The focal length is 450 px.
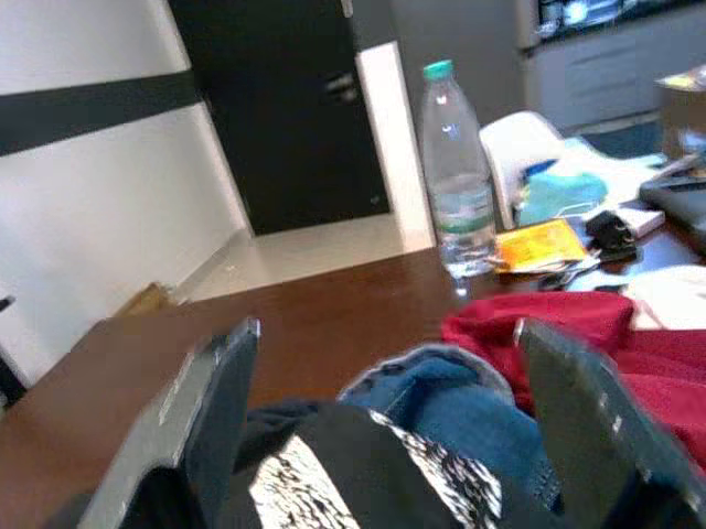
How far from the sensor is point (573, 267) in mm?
561

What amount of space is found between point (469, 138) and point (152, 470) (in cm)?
55.2

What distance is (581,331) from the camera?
0.350 metres

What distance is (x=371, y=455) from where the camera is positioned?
0.667 ft

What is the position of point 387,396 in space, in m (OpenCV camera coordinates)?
(0.016, 0.075, 0.249)

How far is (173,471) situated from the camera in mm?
65

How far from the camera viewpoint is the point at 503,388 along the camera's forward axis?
0.819 ft

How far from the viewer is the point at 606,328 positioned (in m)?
0.343

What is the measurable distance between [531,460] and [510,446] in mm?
11

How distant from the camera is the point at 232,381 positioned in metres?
0.091

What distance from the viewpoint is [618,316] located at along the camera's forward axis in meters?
0.347

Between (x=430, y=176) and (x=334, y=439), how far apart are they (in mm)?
424

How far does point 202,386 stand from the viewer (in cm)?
7.9

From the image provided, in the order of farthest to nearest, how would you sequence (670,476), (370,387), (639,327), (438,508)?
(639,327)
(370,387)
(438,508)
(670,476)

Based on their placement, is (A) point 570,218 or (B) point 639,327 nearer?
(B) point 639,327

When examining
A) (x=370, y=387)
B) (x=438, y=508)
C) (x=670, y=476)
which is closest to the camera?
(x=670, y=476)

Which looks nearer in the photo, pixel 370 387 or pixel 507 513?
pixel 507 513

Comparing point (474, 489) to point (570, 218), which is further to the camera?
point (570, 218)

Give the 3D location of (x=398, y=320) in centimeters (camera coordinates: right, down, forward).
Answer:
(5.2, 7.5, 57.4)

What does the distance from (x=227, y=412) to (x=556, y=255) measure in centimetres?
59.1

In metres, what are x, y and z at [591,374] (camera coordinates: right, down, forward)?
(0.043, 0.021, 0.082)

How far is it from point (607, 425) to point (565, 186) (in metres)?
1.134

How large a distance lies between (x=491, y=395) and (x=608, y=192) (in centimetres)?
97.0
